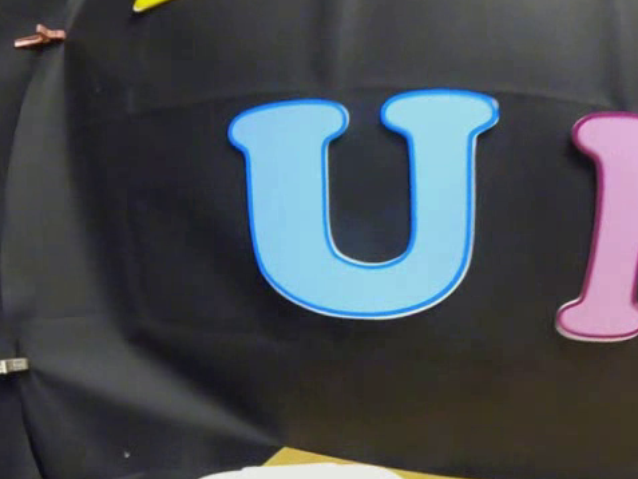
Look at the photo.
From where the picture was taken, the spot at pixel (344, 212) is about 52.8 centimetres away.
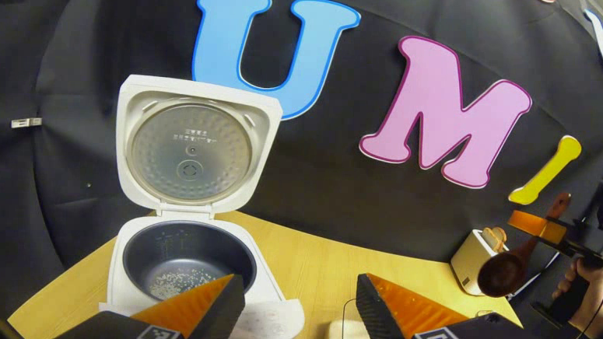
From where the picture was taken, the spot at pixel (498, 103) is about 40.1 centimetres away.
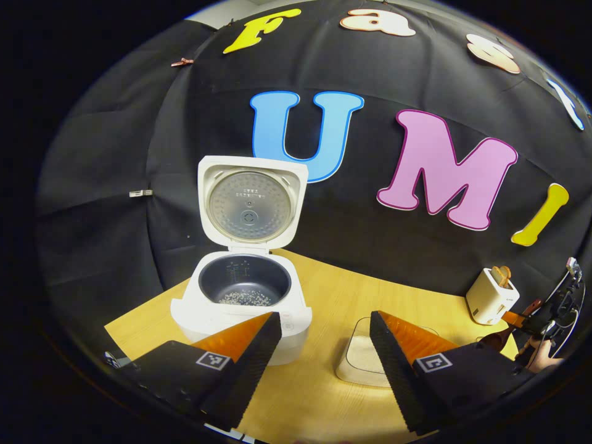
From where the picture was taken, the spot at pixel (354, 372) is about 23.9 centimetres away.
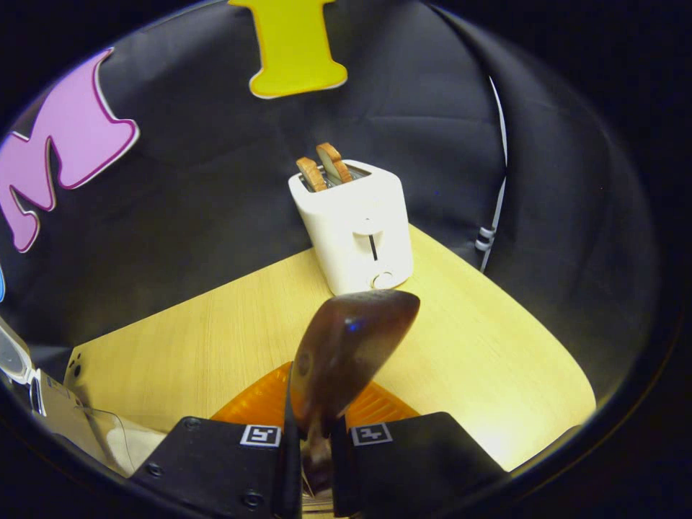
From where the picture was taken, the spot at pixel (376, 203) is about 23.8 centimetres away.
